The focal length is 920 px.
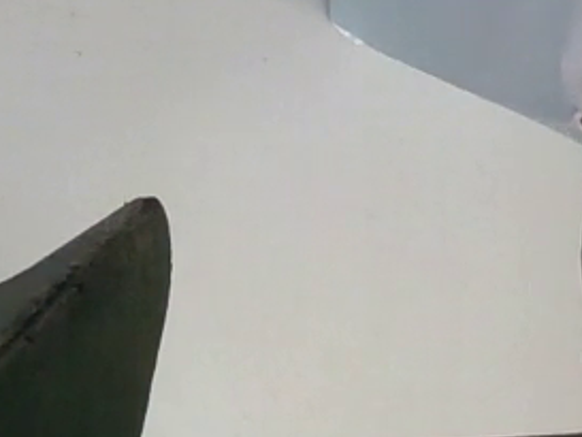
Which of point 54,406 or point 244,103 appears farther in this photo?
point 244,103

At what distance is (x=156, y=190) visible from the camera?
1.362ft

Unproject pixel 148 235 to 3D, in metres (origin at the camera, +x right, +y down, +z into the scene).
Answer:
(-0.021, 0.002, 0.140)

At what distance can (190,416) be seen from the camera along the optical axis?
0.418 m

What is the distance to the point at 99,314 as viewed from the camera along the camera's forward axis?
0.385ft

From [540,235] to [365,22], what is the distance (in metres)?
0.145

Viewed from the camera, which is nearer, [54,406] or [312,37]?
[54,406]

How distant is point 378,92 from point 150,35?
0.356ft

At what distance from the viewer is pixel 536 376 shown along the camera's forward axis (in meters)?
0.445

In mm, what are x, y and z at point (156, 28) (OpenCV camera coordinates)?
(-60, -86, 415)

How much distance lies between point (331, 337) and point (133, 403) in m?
0.299

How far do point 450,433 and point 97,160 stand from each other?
0.674 ft

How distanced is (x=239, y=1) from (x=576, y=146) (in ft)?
0.594

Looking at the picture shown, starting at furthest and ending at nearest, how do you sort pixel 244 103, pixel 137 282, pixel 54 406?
pixel 244 103, pixel 137 282, pixel 54 406

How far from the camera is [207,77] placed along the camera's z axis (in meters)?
0.419

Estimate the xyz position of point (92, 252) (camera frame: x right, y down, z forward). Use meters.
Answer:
(-0.025, 0.004, 0.121)

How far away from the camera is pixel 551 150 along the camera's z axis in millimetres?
446

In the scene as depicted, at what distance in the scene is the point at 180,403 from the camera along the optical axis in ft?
1.368

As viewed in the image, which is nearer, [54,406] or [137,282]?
[54,406]

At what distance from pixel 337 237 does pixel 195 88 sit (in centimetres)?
9.5

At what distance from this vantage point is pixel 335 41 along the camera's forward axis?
1.406 feet

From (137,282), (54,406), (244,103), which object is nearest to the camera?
(54,406)

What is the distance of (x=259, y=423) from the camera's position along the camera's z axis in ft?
1.387
